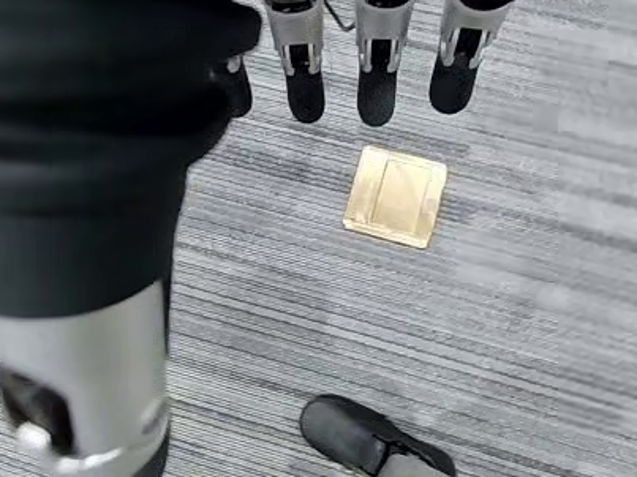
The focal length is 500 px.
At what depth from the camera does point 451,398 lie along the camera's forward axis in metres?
0.557

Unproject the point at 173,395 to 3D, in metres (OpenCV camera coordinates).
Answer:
(-0.166, 0.180, 0.581)

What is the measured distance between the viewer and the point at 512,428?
0.549 meters

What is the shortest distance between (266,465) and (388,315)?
21.5 cm

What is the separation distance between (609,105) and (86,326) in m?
0.666

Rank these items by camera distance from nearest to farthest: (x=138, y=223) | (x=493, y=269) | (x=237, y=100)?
(x=138, y=223) → (x=237, y=100) → (x=493, y=269)

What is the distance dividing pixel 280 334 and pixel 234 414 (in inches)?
4.06

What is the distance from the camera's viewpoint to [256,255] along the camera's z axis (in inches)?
23.48

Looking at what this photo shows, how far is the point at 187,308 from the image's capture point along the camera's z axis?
0.593m

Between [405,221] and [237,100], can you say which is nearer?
[237,100]

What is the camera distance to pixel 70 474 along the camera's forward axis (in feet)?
0.237

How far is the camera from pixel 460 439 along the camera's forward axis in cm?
55.0

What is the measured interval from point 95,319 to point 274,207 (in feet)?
1.771

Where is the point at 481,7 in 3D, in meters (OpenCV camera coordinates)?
(0.043, -0.061, 0.130)

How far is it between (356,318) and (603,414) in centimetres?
28.6

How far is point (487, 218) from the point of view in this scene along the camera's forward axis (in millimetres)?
581

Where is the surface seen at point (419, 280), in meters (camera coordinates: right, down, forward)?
(0.118, 0.049, 0.578)

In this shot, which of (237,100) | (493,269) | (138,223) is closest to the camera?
(138,223)

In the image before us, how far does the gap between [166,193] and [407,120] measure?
0.572 meters

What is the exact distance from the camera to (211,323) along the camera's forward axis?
58.9cm

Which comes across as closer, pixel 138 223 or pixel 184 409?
pixel 138 223

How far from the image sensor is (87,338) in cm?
6.3

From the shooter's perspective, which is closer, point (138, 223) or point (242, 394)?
point (138, 223)
